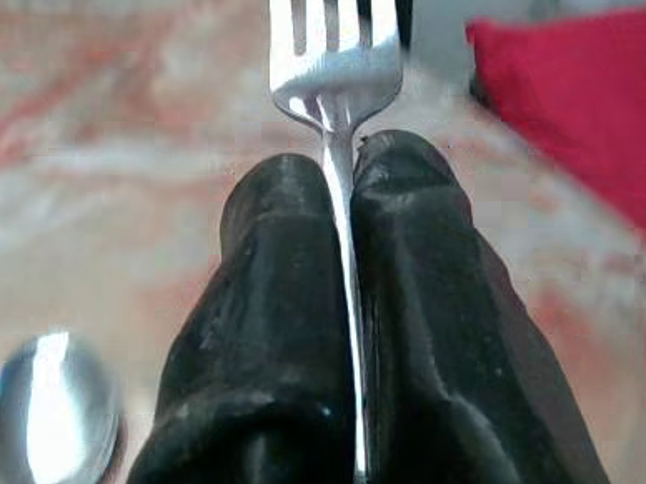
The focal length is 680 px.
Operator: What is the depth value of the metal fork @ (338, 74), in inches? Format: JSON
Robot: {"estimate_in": 4.5}
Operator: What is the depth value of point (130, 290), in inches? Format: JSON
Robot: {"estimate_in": 10.1}
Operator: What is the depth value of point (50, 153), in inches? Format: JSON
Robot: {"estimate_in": 14.1}
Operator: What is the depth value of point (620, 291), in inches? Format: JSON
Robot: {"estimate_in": 10.0}
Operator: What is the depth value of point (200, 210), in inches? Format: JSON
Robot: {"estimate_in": 12.0}
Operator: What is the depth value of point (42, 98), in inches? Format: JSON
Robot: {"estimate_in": 16.7}
